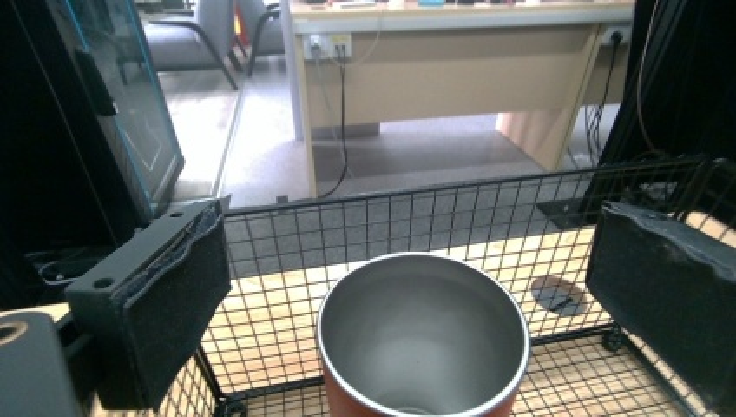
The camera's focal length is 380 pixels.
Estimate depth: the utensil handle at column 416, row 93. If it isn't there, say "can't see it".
can't see it
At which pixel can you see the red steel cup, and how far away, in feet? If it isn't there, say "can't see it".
column 424, row 339, 0.7 feet
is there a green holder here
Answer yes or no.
no
